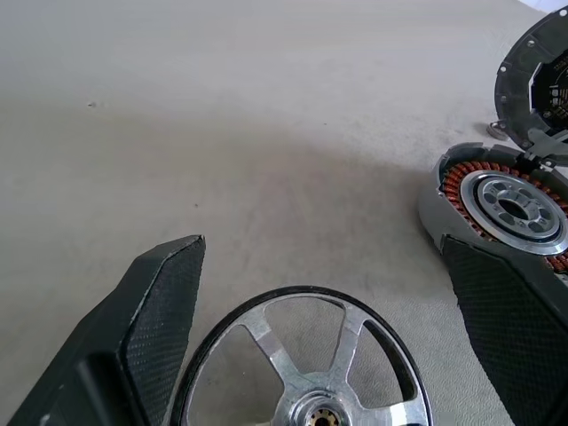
What's the range from the camera to the surface at (502,122)?
=> The camera is 18.8 centimetres from the surface at (502,122).
How far away from the viewer does the surface at (336,269) sit?
=> 16.5 centimetres.
Work out whether the surface at (493,318) or the surface at (487,134) is the more distant one.
=> The more distant is the surface at (487,134).
How far do you reckon the surface at (314,73) is from the surface at (311,146)?
=> I'd say 9.3 centimetres.
what depth is the surface at (314,73) at
=> 28.1 centimetres, roughly.
Please give distance of the surface at (336,269) from the surface at (487,134).
=> The distance is about 17.1 centimetres.
